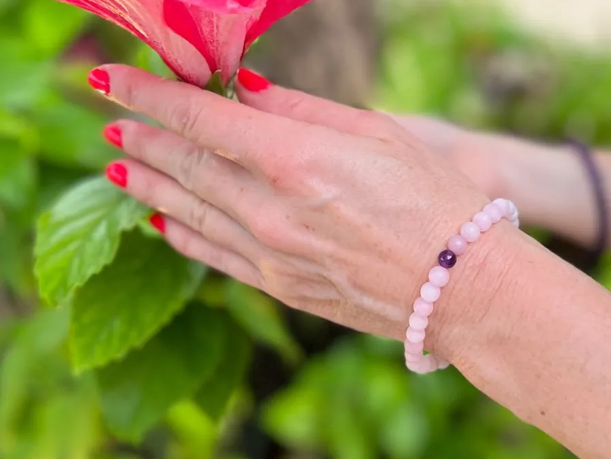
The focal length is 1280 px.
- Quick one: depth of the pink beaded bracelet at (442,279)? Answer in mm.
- approx. 425 mm
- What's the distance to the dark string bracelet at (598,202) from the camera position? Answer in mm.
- approx. 609 mm
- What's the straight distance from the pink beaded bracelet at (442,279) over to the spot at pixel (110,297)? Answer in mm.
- approx. 143 mm
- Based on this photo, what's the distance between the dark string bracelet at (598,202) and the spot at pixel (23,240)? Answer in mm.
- approx. 277 mm
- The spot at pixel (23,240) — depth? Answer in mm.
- approx. 618 mm
